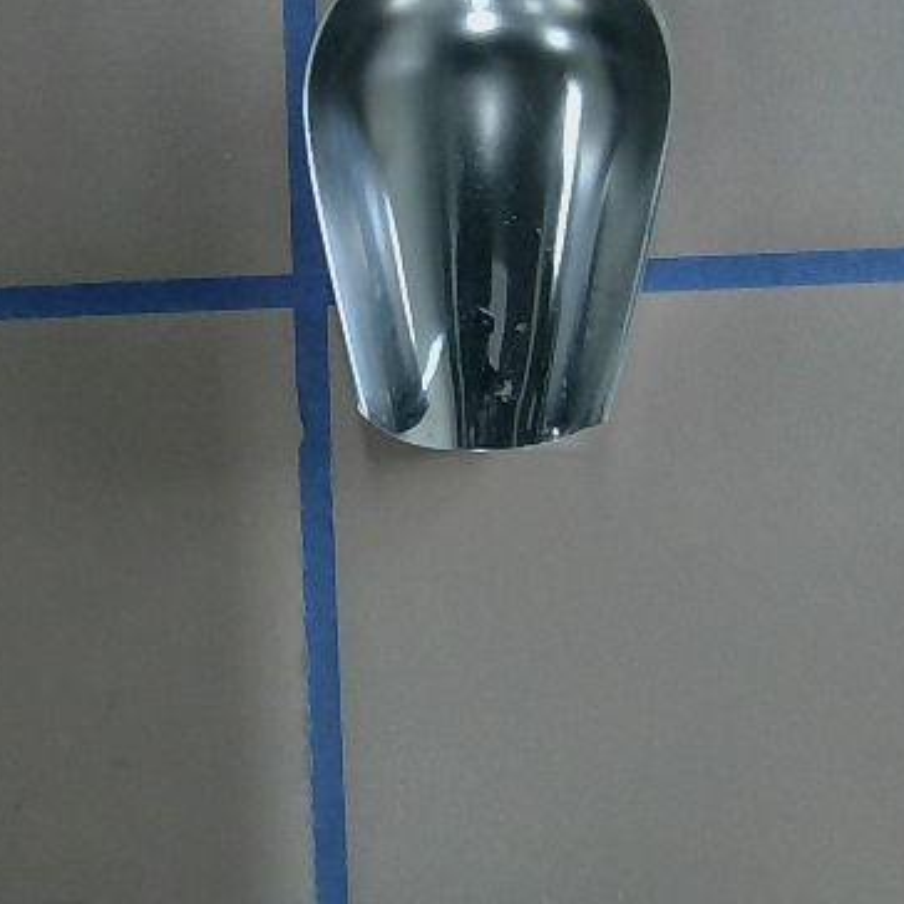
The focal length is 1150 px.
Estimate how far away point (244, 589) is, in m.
0.343
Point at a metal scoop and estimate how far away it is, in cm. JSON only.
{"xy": [485, 185], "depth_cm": 31.0}
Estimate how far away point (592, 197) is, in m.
0.307
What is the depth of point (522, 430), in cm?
32.4
